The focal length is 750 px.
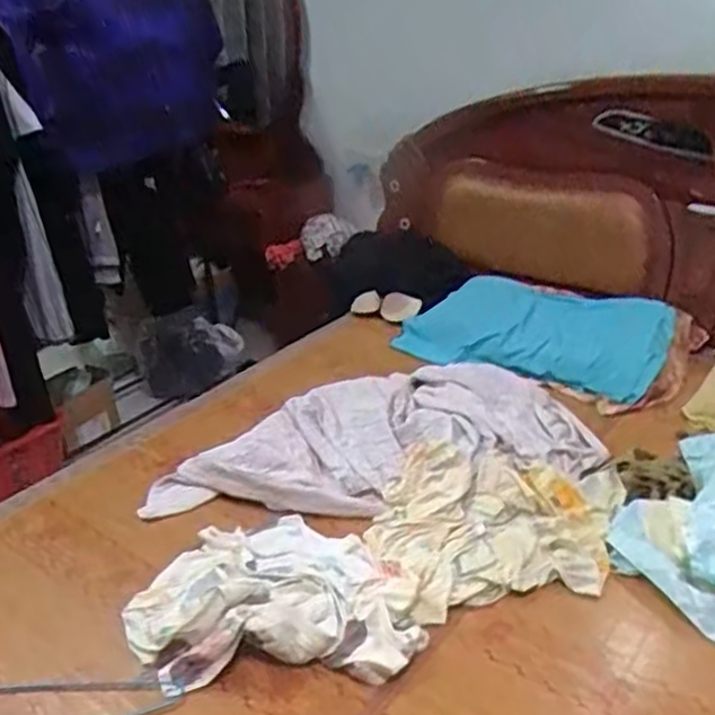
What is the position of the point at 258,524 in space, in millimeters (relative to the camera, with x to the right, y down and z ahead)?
(-188, 319, 1434)

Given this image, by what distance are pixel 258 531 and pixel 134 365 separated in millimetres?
1357

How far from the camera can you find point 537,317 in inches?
79.14

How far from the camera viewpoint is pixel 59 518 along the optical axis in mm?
1442

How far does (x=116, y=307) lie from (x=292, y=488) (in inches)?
49.70

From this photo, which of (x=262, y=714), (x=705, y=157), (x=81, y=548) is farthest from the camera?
(x=705, y=157)

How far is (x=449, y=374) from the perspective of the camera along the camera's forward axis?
173.3 centimetres

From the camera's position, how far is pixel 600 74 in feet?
6.589

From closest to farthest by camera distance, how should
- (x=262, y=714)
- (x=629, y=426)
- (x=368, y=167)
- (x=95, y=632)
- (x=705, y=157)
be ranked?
(x=262, y=714) < (x=95, y=632) < (x=629, y=426) < (x=705, y=157) < (x=368, y=167)

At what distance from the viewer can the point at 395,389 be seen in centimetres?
169.5

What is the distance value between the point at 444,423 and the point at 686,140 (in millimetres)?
1107

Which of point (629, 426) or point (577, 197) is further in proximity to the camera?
point (577, 197)

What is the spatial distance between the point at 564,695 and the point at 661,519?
1.359ft

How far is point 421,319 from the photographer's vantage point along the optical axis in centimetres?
209.0

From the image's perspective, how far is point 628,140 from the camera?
2.135m

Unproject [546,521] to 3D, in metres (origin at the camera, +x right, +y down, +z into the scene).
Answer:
(0.354, 0.307, 1.411)

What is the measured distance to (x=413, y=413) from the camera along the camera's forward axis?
5.179 feet

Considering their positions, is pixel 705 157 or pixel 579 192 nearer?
pixel 705 157

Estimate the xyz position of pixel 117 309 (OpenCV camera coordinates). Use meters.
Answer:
(-0.788, -0.158, 2.477)

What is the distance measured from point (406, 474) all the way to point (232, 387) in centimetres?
54.0

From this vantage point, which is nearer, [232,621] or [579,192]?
[232,621]

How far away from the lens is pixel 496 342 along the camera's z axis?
201.3 centimetres

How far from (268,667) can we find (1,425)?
3.828 feet
